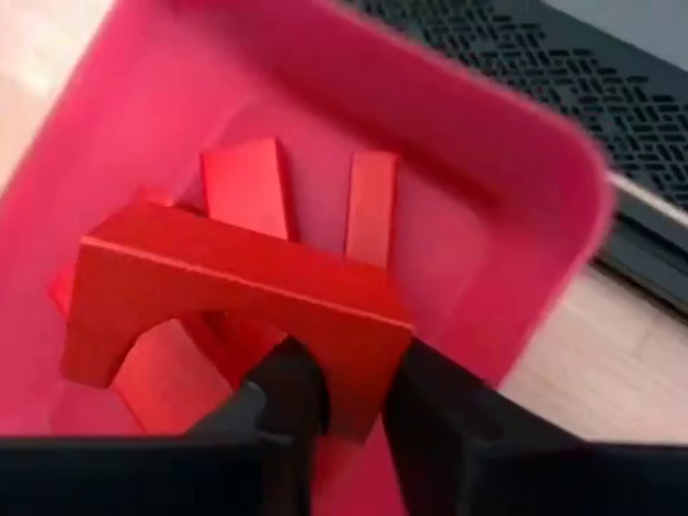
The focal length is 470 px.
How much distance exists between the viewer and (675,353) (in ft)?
0.509

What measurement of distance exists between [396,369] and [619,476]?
5.1 cm

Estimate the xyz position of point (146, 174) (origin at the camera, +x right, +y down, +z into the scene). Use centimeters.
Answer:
(-6.8, -2.9, 15.5)

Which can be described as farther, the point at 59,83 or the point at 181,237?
the point at 59,83

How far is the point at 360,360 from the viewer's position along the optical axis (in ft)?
0.274

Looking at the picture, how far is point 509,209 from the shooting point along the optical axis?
0.475 ft

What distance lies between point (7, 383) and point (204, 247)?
0.366 ft

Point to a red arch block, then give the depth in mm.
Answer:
(235, 307), 80 mm

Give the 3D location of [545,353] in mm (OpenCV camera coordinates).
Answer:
(67, 32, 159)

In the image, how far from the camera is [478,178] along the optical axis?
0.472 feet

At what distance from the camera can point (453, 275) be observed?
0.520 ft

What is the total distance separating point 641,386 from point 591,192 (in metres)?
0.088

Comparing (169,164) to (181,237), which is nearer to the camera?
(181,237)

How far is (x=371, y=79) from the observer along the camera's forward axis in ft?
0.415

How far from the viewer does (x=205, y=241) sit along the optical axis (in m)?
0.090

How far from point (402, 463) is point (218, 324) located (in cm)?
7.0

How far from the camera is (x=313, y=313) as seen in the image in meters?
0.080

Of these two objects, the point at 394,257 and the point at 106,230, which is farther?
the point at 394,257
